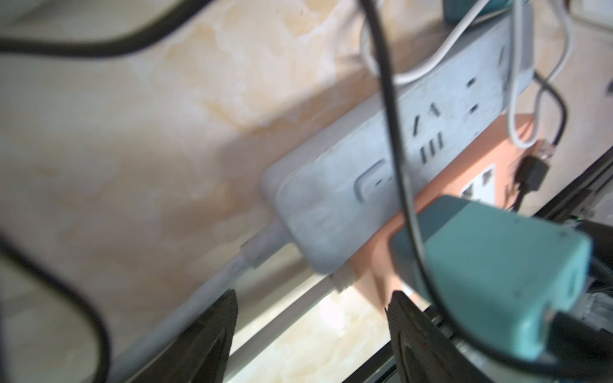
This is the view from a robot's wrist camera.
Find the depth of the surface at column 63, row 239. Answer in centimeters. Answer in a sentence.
The depth of the surface at column 63, row 239 is 6.7 centimeters.
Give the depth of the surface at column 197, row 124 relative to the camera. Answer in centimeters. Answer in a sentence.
In this image, the depth of the surface at column 197, row 124 is roughly 7.7 centimeters.
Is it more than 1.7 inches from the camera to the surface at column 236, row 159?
Yes.
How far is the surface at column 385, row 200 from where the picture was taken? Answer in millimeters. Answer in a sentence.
Seen from the camera, the surface at column 385, row 200 lies at a depth of 90 millimeters.
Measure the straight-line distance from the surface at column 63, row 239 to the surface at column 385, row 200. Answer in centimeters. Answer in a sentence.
In the real scene, the surface at column 63, row 239 and the surface at column 385, row 200 are separated by 11.2 centimeters, point to point.
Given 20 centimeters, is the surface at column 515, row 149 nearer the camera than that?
Yes.
